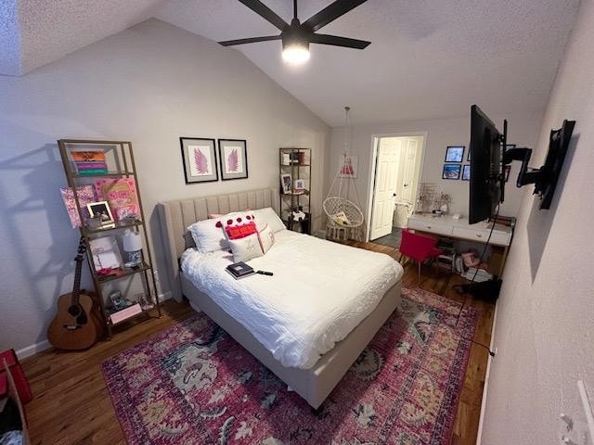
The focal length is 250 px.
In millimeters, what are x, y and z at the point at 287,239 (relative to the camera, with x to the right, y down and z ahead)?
(-120, 212, 3055)

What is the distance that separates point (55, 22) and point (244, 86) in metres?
1.93

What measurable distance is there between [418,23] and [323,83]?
53.6 inches

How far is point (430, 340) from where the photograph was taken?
2264 millimetres

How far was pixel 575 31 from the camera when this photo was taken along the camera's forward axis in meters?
1.54

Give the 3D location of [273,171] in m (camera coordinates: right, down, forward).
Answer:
(-0.36, -0.76, 3.71)

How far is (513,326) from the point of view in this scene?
1.24 meters

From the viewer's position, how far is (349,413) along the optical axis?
1.66 meters

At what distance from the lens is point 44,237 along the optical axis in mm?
2025

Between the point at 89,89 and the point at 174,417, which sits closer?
the point at 174,417

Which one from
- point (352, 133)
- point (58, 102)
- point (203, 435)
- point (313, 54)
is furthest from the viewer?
point (352, 133)

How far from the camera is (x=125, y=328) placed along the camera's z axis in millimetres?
2416

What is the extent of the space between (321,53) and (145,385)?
3380 mm

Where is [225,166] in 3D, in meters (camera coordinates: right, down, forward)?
(-0.90, -0.71, 3.11)

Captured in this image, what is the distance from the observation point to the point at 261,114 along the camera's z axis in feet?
11.0

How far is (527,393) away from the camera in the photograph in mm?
712

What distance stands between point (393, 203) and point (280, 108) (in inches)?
117

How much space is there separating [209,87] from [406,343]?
10.9ft

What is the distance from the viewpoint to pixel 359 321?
1.84 m

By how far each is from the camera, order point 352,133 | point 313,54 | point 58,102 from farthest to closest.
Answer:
point 352,133 > point 313,54 > point 58,102

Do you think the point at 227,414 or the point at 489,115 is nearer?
the point at 227,414

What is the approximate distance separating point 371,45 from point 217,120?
70.8 inches

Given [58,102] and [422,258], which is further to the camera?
[422,258]
